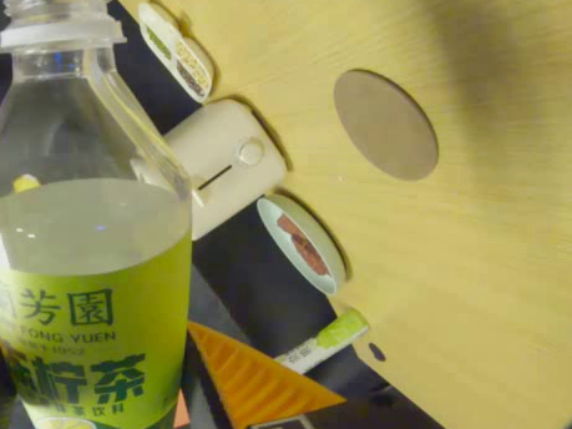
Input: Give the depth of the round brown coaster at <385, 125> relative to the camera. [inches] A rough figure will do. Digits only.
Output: 12
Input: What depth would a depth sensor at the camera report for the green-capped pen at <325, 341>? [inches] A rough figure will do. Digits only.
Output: 25
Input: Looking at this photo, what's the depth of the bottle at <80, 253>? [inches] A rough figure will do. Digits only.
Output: 3
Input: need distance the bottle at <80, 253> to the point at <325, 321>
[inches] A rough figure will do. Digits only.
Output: 36
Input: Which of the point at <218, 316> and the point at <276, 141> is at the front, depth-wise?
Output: point at <276, 141>
